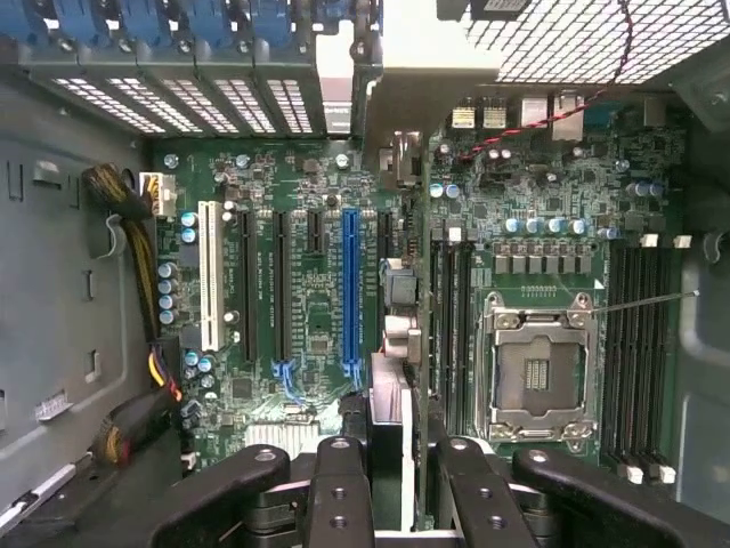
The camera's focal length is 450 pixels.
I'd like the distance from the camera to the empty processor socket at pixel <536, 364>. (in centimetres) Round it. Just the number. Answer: 28
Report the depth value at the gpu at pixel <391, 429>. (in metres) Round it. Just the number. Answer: 0.12
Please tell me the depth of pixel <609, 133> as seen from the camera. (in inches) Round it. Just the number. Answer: 11
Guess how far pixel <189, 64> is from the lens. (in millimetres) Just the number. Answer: 157
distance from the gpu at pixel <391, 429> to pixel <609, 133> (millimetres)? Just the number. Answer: 245
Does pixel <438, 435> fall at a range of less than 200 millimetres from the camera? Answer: yes
